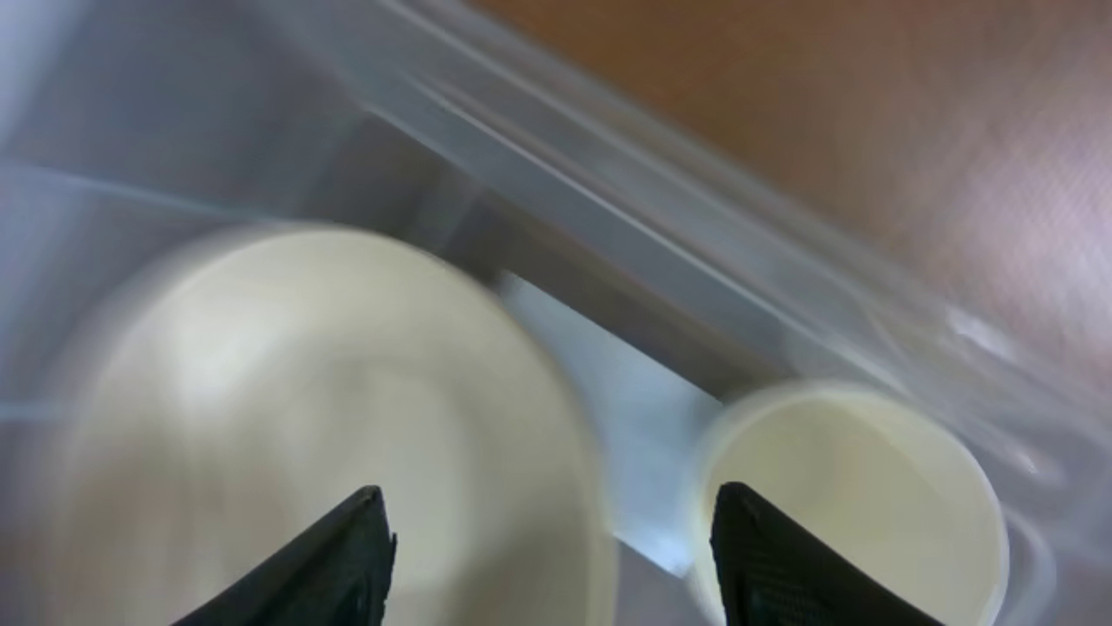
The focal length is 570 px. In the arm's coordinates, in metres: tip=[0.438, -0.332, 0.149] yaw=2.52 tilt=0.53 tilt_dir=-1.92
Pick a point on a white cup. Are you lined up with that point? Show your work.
White cup: pixel (843, 458)
Where the gripper would land: (611, 410)
Gap right in the picture ≈ 0.096 m
Gap up in the picture ≈ -0.019 m
Picture right, in the arm's axes = (cos(yaw), sin(yaw)) = (cos(2.52), sin(2.52)) = (-0.813, 0.582)
Picture up, in the arm's axes = (-sin(yaw), cos(yaw)) = (-0.582, -0.813)
Move = gap right · picture right + gap up · picture up = 0.096 · (-0.813, 0.582) + (-0.019) · (-0.582, -0.813) = (-0.067, 0.071) m
Goal = tip + move = (0.438, -0.332) + (-0.067, 0.071) = (0.371, -0.261) m
Length of the move = √((-0.067)² + 0.071²) = 0.098 m
Lined up (within 0.02 m)? 0.098 ≥ 0.02, so no
